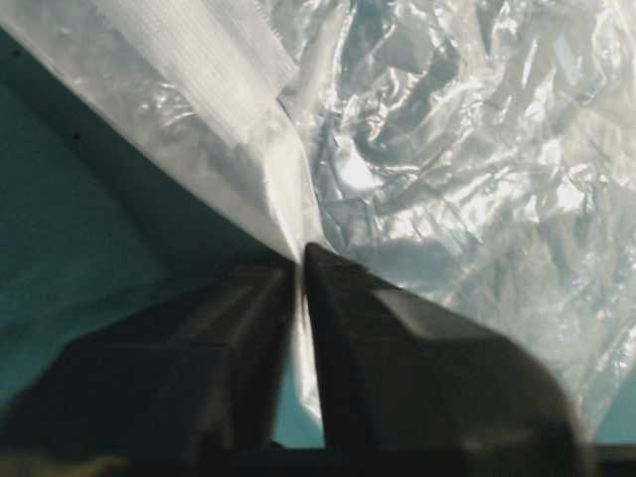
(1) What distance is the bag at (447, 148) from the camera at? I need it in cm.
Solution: The bag at (447, 148) sits about 18.4 centimeters away.
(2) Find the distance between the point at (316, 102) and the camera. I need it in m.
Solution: Roughly 0.168 meters.
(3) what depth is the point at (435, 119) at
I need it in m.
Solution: That's 0.182 meters.
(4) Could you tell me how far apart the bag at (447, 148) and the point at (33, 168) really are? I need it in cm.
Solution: That's roughly 11.4 centimeters.
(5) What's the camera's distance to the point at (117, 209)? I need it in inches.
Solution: About 5.2 inches from the camera.
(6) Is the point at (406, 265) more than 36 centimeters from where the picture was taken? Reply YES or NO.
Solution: NO
